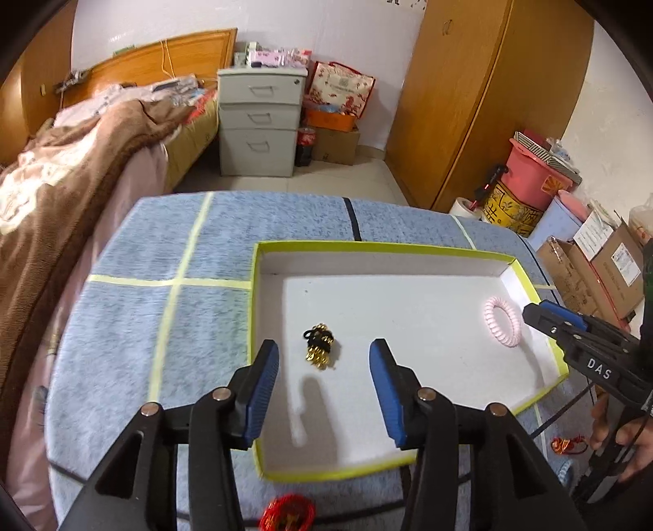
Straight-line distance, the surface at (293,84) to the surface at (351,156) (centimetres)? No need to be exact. Best guess: 65 cm.
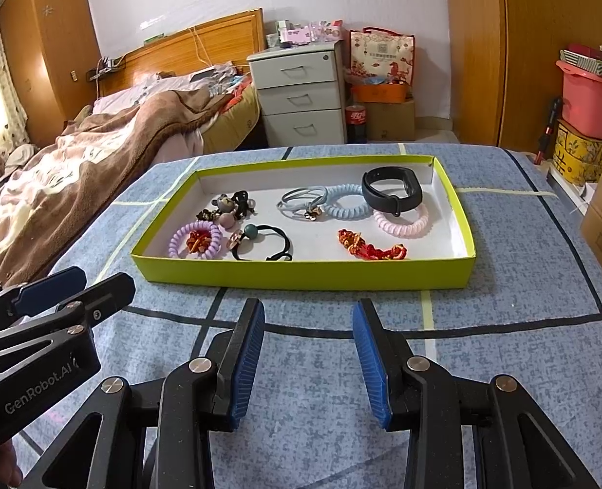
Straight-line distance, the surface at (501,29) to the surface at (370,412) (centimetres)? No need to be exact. Best guess: 105 cm.
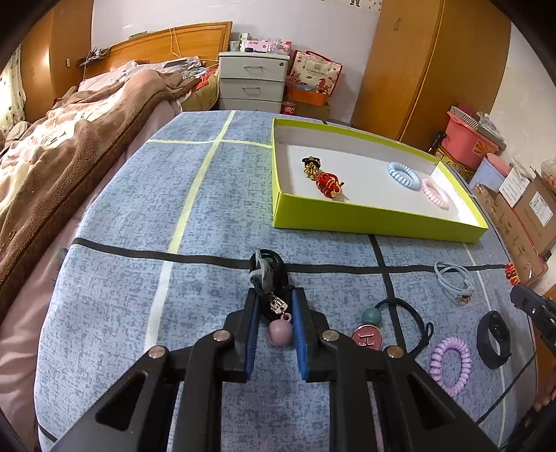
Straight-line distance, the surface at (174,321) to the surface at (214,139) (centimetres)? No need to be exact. Best guess: 22 cm.
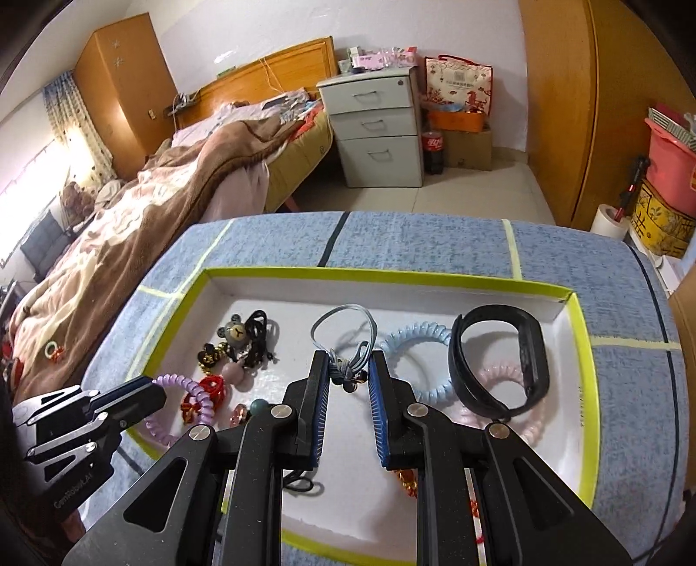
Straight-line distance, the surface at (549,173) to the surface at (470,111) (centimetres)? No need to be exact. Best guess: 50 cm.
